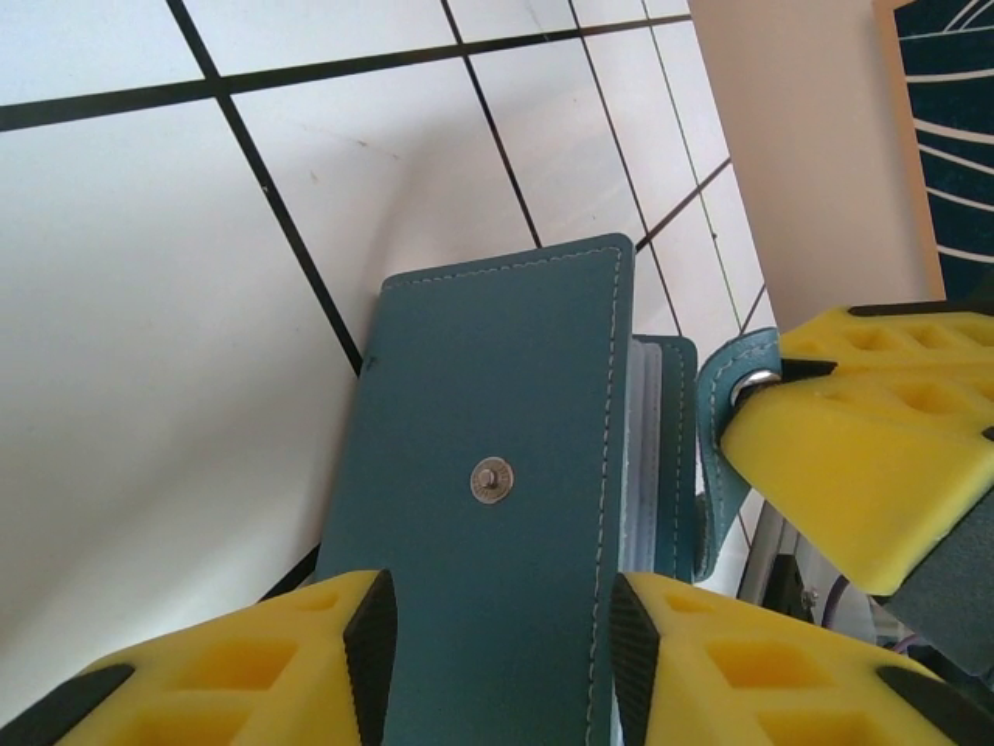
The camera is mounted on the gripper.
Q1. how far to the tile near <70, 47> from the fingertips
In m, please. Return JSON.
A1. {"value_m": 0.125}

